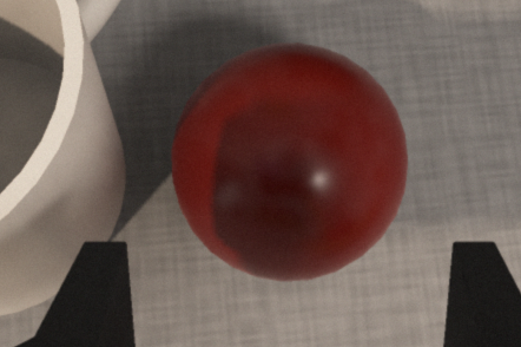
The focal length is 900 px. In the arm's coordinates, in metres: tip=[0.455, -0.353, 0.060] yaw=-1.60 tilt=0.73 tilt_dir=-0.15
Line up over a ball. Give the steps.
Ball: pixel (289, 162)
Where the gripper would land if lowered vertically: (252, 324)
Gap right in the picture ≈ 0.004 m
Gap up in the picture ≈ 0.031 m
Picture right, in the arm's axes = (cos(yaw), sin(yaw)) = (cos(-1.60), sin(-1.60)) = (-0.029, -1.000)
Picture up, in the arm's axes = (-sin(yaw), cos(yaw)) = (1.000, -0.029)
Move = gap right × picture right + gap up × picture up = 0.004 × (-0.029, -1.000) + 0.031 × (1.000, -0.029) = (0.031, -0.005) m
Target = tip + move = (0.455, -0.353) + (0.031, -0.005) = (0.486, -0.358) m
Length of the move = √(0.031² + (-0.005)²) = 0.031 m
Already lined up (within 0.02 m)? 0.031 ≥ 0.02, so no
